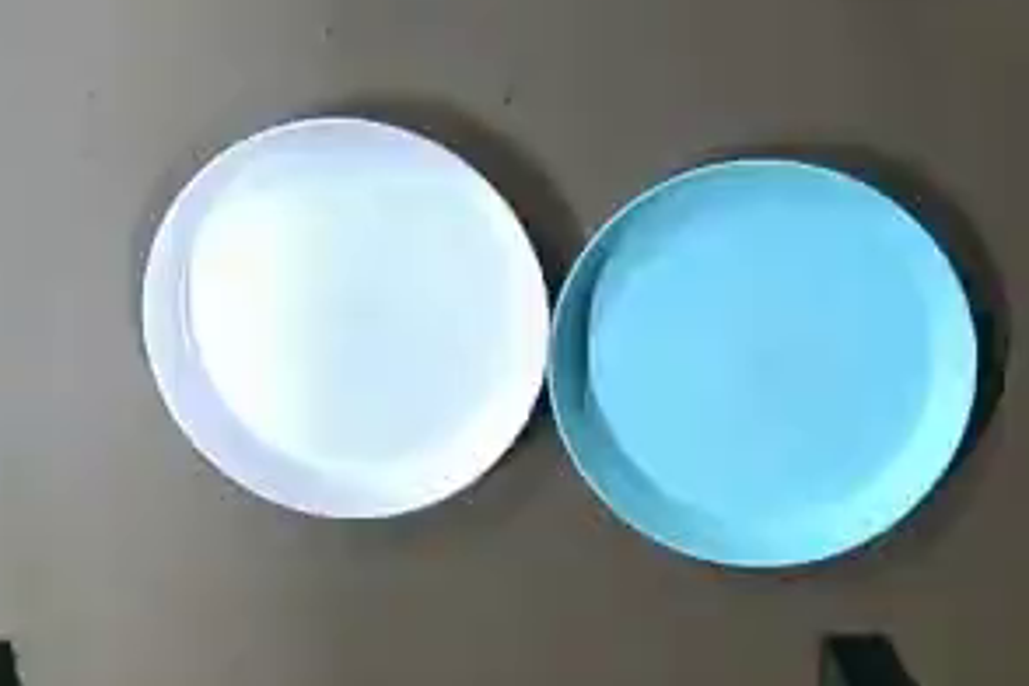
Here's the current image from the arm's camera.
- Can the hand, opened 11cm, get around the round plate at x=341, y=288?
Options: Yes | No
- No
